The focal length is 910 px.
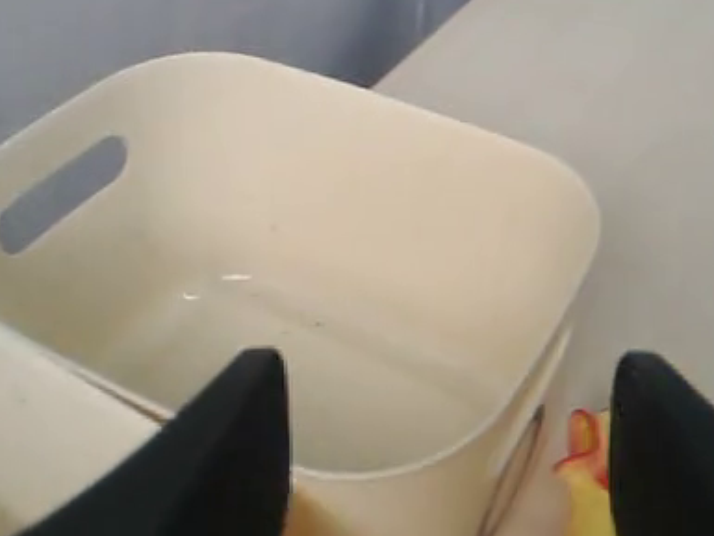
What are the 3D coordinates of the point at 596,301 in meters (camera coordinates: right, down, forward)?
(0.135, 0.019, 0.513)

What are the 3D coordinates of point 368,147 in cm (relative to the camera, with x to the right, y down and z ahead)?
(0.5, -5.8, 43.8)

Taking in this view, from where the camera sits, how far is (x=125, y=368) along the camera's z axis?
19.41 inches

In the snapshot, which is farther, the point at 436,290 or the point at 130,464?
the point at 436,290

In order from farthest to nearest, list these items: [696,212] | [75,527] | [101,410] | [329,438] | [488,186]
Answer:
[696,212] → [329,438] → [488,186] → [101,410] → [75,527]

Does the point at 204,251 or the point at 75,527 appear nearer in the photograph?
the point at 75,527

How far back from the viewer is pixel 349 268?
0.493 meters

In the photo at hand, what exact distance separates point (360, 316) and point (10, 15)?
0.887ft

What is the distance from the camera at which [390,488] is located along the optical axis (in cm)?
29.0

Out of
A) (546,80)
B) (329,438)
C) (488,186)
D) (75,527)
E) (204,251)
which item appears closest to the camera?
(75,527)

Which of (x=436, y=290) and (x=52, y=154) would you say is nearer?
(x=52, y=154)

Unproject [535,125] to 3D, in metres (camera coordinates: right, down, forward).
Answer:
(0.126, -0.101, 0.634)

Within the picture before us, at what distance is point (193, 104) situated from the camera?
1.539 ft

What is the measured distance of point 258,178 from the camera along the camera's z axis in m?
0.490

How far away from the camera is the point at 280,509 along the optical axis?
0.395 feet

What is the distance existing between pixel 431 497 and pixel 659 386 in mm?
205

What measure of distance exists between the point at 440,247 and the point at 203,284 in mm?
152

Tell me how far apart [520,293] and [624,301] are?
0.111 metres

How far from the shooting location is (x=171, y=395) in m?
0.482

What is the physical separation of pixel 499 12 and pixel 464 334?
37.9 centimetres

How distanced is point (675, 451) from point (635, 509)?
0.059 ft

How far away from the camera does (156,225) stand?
0.499 metres

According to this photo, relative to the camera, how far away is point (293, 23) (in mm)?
757
